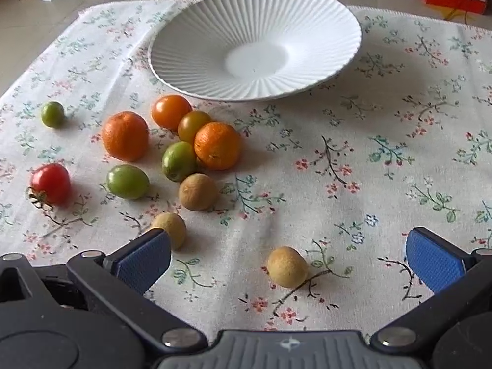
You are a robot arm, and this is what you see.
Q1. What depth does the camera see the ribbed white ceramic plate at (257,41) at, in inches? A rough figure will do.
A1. 16 inches

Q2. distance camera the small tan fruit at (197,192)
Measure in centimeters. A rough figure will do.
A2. 26 centimeters

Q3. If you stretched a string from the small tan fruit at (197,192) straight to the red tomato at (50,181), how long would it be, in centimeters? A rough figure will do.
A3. 13 centimeters

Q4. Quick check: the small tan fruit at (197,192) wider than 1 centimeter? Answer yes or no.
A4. yes

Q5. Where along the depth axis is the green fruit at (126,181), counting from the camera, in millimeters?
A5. 261 millimeters

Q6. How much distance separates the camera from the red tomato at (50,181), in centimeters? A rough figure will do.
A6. 26 centimeters

